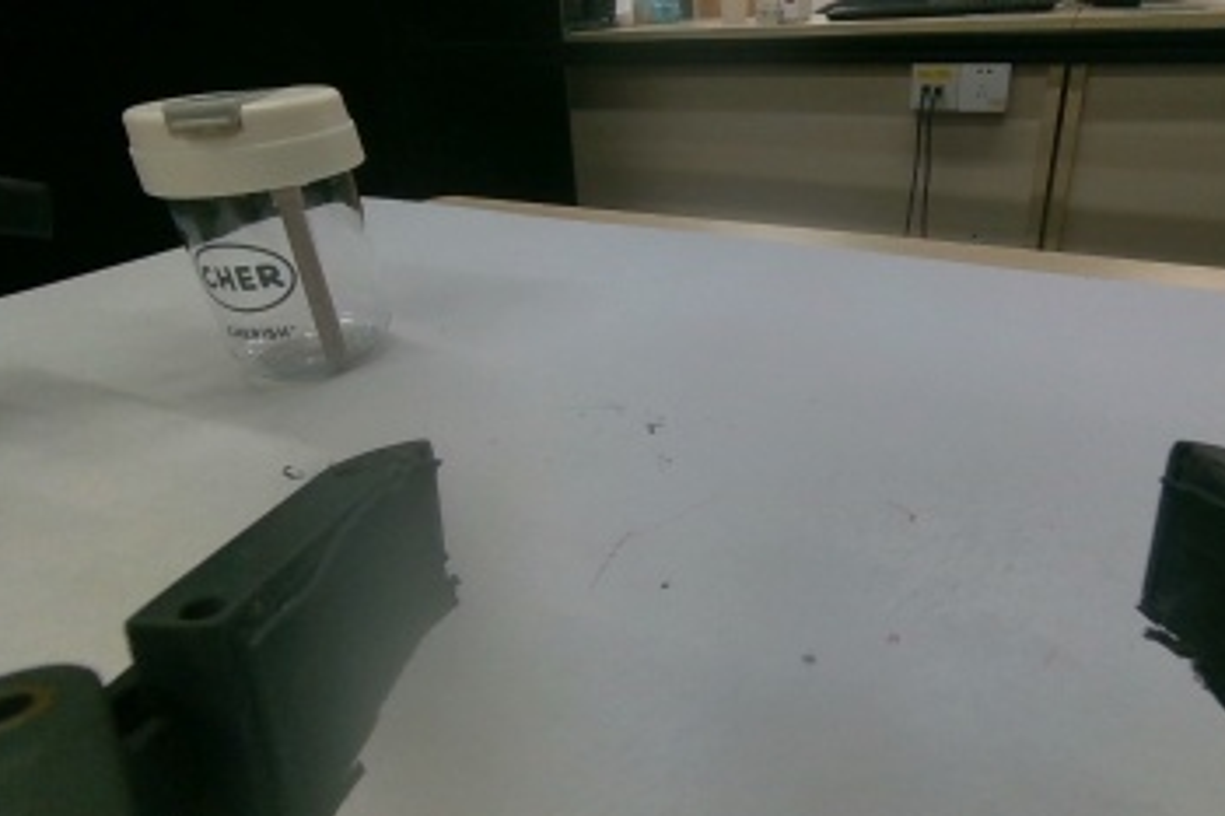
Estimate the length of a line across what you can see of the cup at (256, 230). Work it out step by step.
Actual size ~ 11.2 cm
Endpoints: (236, 91), (278, 372)
Size in pixels = sqrt((278 - 236)**2 + (372 - 91)**2) = 284 px
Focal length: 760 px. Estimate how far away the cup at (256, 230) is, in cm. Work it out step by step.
Distance from the camera = focal length * actual size / size in pixels = 760 * 11.2 / 284 = 30.0 cm
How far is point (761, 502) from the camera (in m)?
0.240
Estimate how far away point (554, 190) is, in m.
1.470
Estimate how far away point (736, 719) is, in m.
0.171
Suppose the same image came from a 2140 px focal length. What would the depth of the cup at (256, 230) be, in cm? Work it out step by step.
Distance from the camera = focal length * actual size / size in pixels = 2140 * 11.2 / 284 = 84.4 cm
